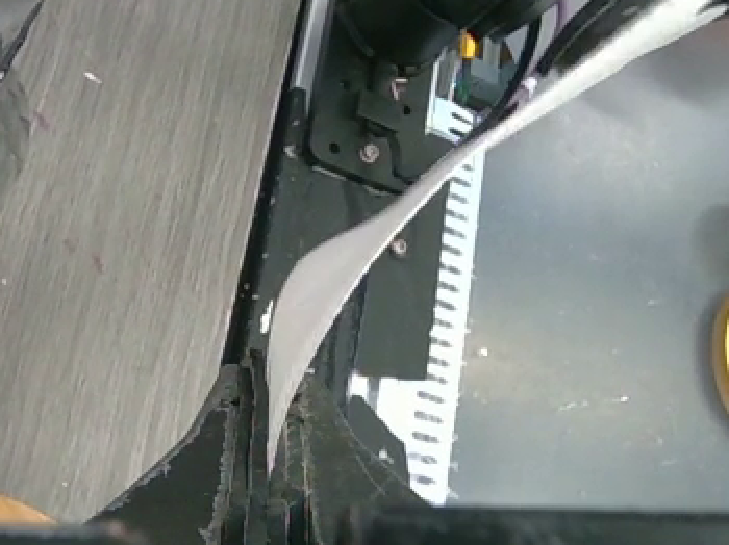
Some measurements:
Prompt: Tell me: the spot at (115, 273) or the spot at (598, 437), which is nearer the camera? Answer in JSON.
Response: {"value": "spot at (115, 273)"}

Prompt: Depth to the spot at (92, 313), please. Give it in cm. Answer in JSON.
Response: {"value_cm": 36.4}

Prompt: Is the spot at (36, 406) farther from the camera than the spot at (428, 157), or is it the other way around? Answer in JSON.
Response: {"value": "spot at (428, 157)"}

